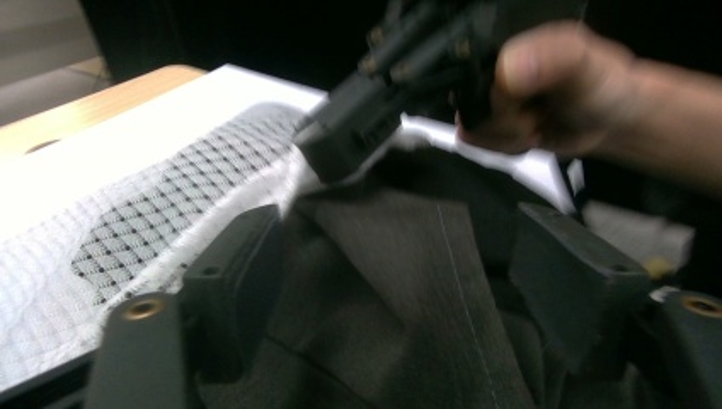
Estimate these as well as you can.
In three-dimensional space, how far apart are the spot at (503, 75) and the spot at (506, 67)? Report lengths in cm.
Answer: Roughly 0.4 centimeters in a straight line.
Give me the depth of the spot at (358, 161). Report lengths in cm.
Answer: It's roughly 14.6 centimeters from the lens.
For my depth test, please say which of the spot at (503, 75) and the spot at (232, 309) is the farther object.
Answer: the spot at (503, 75)
Identify whichever of the spot at (387, 118) and the spot at (14, 283) lies farther from the camera.
Answer: the spot at (14, 283)
How far into the scene is the spot at (506, 67), counting from the camera? Report lengths in cm.
Answer: It's roughly 15.9 centimeters from the lens.
please estimate depth for the spot at (588, 55)
Report lengths in cm.
Answer: It's 16.6 centimeters away.
Straight-line distance, the spot at (232, 309) to the spot at (387, 118)? Report lengths in cm.
Answer: ~10.5 centimeters
